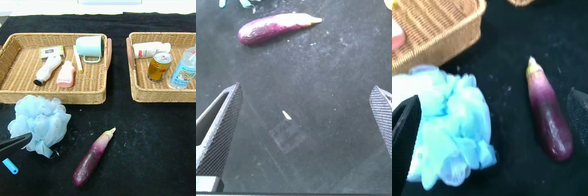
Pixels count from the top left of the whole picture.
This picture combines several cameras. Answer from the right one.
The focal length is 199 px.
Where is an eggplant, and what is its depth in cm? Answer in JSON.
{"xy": [549, 115], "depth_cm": 27.9}
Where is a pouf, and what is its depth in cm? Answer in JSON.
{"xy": [439, 128], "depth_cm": 19.0}
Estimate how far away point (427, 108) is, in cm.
19.3
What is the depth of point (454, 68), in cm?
33.1
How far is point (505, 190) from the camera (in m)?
0.27
